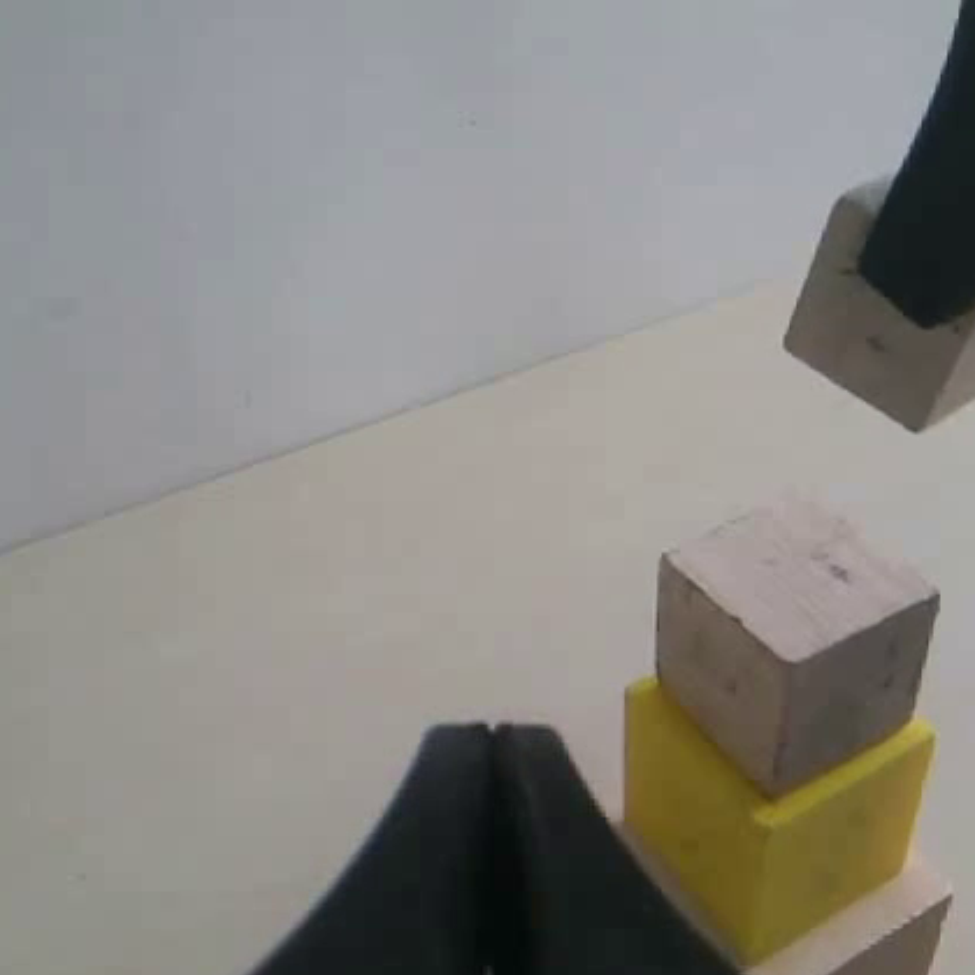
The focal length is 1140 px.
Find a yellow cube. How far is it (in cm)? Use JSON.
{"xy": [764, 864], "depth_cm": 30.0}
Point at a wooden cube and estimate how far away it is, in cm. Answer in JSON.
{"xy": [790, 632], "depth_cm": 27.6}
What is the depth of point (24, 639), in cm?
58.1
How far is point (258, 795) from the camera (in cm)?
49.1
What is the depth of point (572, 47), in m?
0.66
